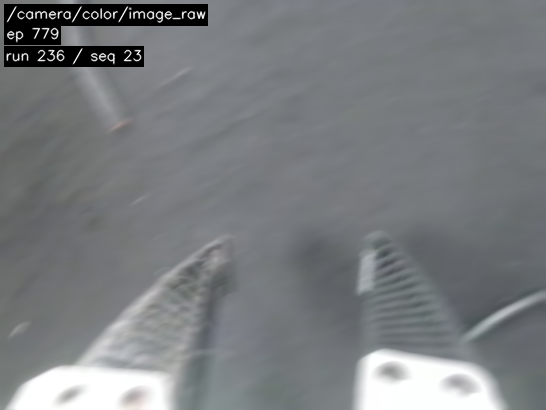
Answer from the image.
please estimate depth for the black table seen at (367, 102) About 6.5 inches.
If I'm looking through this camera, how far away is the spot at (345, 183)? About 6.4 inches.
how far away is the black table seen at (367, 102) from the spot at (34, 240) About 6.0 inches.
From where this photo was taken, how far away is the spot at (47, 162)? About 6.6 inches.
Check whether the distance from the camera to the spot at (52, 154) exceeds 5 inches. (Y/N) Y.
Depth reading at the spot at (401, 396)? About 2.8 inches.
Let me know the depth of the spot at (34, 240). About 6.5 inches.
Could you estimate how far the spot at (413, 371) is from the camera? About 3.0 inches.
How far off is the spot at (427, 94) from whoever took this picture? About 6.5 inches.
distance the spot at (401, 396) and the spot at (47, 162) About 6.4 inches.
